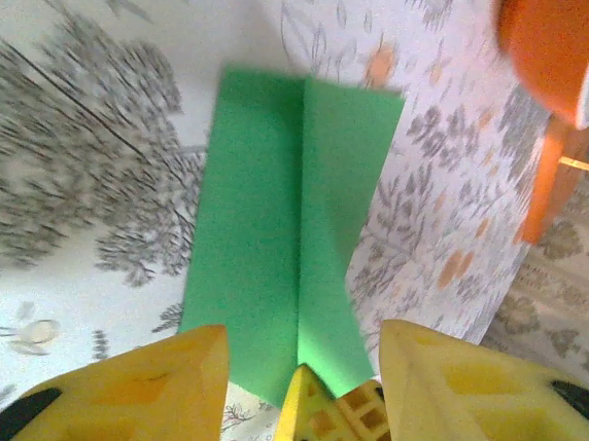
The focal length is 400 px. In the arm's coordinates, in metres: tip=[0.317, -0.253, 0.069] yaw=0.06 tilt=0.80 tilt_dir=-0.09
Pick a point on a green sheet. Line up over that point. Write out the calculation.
Green sheet: at (299, 147)
Where the gripper would land: (181, 244)
Error right in the image ≈ 0.051 m
Error up in the image ≈ 0.016 m
Image right, in the arm's axes = (cos(yaw), sin(yaw)) = (cos(0.06), sin(0.06)) = (0.998, 0.060)
Image up, in the arm's axes = (-sin(yaw), cos(yaw)) = (-0.060, 0.998)
Move = error right * image right + error up * image up = 0.051 * (0.998, 0.060) + 0.016 * (-0.060, 0.998) = (0.050, 0.019) m
New position = tip + move = (0.317, -0.253) + (0.050, 0.019) = (0.367, -0.234) m
Length of the move = sqrt(0.050^2 + 0.019^2) = 0.053 m
Lined up before the move (within 0.02 m)? 0.053 >= 0.02, so no
